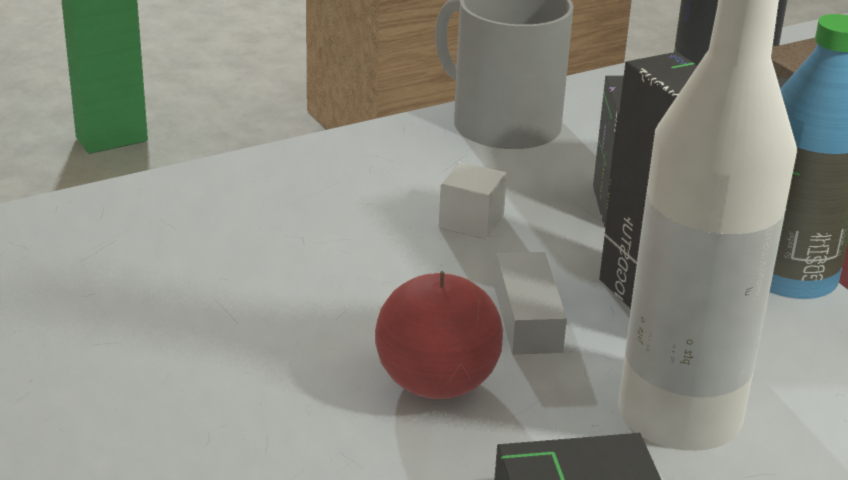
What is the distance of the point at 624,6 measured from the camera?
95.31 inches

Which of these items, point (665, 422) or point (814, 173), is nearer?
point (665, 422)

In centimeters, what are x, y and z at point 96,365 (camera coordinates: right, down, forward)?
(-20.4, 7.8, 89.3)

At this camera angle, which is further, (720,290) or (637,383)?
(637,383)

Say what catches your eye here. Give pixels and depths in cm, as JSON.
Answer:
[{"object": "block", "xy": [529, 303], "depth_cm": 92.0}, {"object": "cube", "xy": [472, 200], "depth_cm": 102.2}]

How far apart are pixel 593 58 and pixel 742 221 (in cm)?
171.3

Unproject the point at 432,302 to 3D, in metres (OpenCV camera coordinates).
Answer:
(0.005, 0.037, 0.841)

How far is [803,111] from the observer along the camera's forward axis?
91.9cm

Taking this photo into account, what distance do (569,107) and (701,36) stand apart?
0.422ft

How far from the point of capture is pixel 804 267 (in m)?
0.970

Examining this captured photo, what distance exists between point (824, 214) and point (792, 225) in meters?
0.022

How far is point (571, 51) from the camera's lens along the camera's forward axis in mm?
2410

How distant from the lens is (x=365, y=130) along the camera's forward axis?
1.171m

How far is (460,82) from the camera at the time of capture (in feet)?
3.782

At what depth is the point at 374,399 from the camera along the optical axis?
874 millimetres

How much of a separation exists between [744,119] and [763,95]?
0.016 metres

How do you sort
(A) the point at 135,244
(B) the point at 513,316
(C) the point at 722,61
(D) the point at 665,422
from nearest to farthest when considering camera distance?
(C) the point at 722,61
(D) the point at 665,422
(B) the point at 513,316
(A) the point at 135,244

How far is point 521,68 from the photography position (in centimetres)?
111.5
